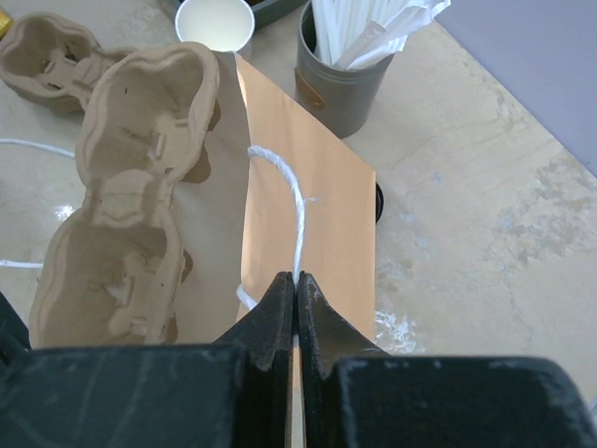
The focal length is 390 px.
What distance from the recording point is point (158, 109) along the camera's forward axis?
29.1 centimetres

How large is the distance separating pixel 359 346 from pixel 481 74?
2.108 ft

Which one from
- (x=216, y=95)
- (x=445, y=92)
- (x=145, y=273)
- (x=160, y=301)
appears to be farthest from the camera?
(x=445, y=92)

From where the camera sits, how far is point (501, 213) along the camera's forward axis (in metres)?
0.527

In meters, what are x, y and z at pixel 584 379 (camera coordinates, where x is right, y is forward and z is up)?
(0.364, 0.484, -0.198)

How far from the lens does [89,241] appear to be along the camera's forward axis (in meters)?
0.250

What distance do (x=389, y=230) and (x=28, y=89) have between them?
0.470 meters

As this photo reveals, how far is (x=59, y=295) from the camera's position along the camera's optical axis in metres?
0.237

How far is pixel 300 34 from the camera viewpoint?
394 mm

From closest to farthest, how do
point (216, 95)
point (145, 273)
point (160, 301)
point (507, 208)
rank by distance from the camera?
point (160, 301), point (216, 95), point (145, 273), point (507, 208)

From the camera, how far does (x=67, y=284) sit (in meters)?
0.241

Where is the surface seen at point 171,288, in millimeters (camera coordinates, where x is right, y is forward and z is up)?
(-70, 213, -36)

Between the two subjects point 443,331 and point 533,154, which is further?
point 533,154

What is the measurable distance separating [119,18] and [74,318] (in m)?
0.494

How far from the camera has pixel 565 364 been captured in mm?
487

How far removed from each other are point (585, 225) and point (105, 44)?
717 mm

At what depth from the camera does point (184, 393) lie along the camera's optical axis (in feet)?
0.102

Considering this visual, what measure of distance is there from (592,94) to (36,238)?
723mm

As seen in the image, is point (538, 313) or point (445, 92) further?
point (445, 92)

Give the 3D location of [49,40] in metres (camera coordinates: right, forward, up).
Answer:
(-0.314, 0.493, 0.232)

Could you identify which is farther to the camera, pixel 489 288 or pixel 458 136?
pixel 458 136

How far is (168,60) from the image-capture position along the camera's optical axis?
10.30 inches

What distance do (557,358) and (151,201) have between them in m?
0.524
